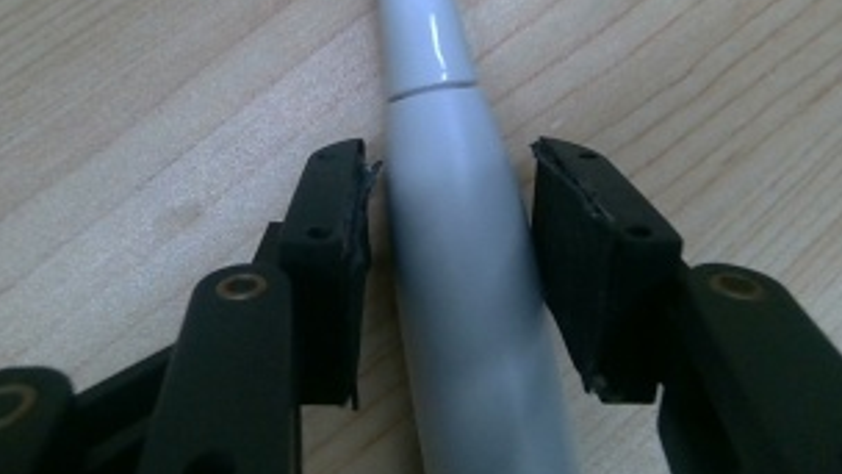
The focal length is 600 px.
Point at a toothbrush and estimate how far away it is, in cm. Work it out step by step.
Position in the image: (466, 267)
Endpoints: (385, 169), (502, 150)
Apparent size = √((502 − 385)² + (169 − 150)²) = 119 px
Physical size ≈ 1.8 cm
Depth = focal length × physical size ÷ apparent size = 600 × 1.8 ÷ 119 = 9.1 cm
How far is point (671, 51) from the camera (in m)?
0.117
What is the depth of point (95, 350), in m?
0.109
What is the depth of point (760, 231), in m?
0.115
